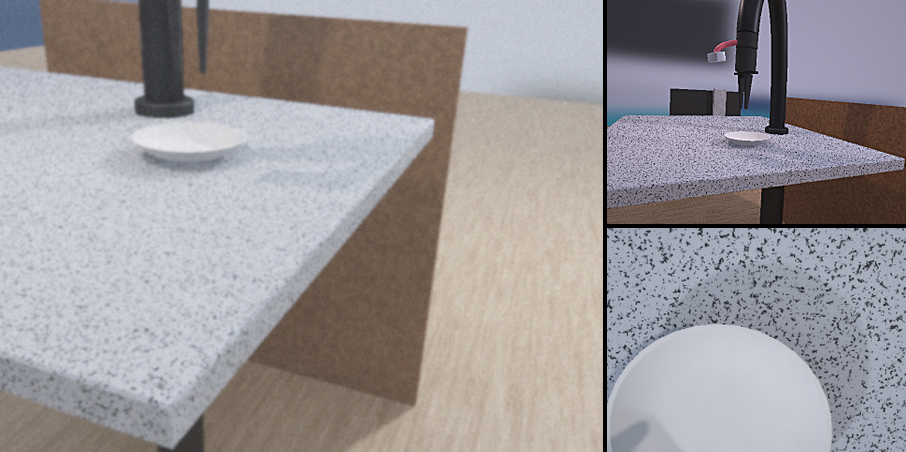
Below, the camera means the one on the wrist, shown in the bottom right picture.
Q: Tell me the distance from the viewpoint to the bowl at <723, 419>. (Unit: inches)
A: The bowl at <723, 419> sits about 9.0 inches away.
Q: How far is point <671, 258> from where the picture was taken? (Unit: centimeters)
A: Maybe 21.1 centimeters.
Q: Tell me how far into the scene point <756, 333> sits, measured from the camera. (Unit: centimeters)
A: The camera is 19.9 centimeters from point <756, 333>.
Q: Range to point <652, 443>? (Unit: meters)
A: Approximately 0.227 meters.
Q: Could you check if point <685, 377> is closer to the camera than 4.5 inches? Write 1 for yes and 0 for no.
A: 0
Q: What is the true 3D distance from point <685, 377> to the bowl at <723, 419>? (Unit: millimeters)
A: Roughly 36 millimeters in a straight line.
